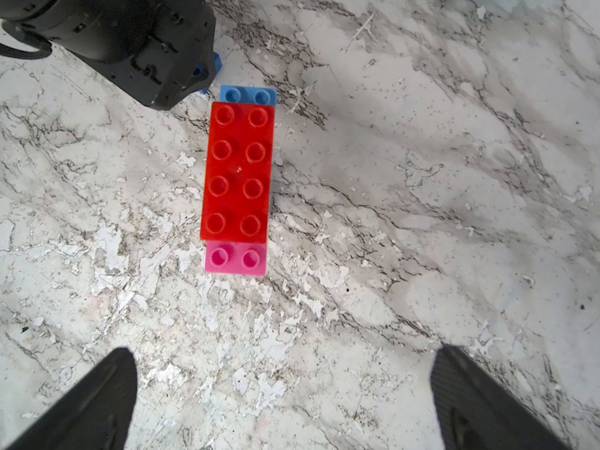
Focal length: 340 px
Determine how far the end effector tips are from the red brick located at x=238, y=170.
A. 8.7 cm B. 13.6 cm
A
Is the pink brick located at x=235, y=259 less than 20 cm away from the gripper tips or not?
A. No B. Yes
B
